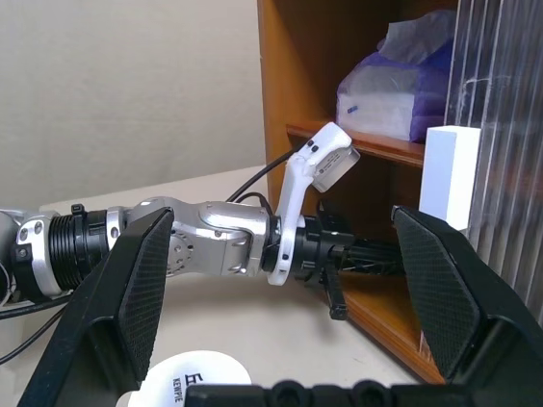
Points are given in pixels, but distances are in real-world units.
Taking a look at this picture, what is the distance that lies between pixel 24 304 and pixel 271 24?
28.8cm

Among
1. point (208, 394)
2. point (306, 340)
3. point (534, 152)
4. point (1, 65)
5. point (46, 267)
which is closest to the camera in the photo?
point (208, 394)

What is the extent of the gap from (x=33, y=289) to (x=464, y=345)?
0.849 ft

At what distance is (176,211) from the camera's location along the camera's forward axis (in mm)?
268

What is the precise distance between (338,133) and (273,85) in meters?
0.100

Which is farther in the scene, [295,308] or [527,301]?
[295,308]

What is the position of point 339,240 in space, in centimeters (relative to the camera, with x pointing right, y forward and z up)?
(5.0, 28.4, -2.7)

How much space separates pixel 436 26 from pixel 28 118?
831 mm

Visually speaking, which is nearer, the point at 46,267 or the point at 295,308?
the point at 46,267

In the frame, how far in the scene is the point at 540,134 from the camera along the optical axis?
0.544 feet

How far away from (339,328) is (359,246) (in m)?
0.072

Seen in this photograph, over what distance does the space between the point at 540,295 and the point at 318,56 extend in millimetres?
253

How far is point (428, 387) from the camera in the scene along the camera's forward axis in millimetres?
62

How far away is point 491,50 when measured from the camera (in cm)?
17.3

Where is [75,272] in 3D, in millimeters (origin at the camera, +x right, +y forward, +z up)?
(-132, 249, -47)

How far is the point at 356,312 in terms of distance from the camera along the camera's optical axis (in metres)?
0.305

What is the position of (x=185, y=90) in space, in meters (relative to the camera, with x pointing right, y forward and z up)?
(-0.206, 0.897, 0.270)

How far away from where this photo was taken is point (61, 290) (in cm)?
25.2

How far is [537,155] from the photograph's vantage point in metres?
0.168

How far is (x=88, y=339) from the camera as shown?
2.51 inches

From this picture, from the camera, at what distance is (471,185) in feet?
0.632

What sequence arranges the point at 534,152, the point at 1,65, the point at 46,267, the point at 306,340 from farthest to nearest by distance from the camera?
the point at 1,65 > the point at 306,340 > the point at 46,267 > the point at 534,152
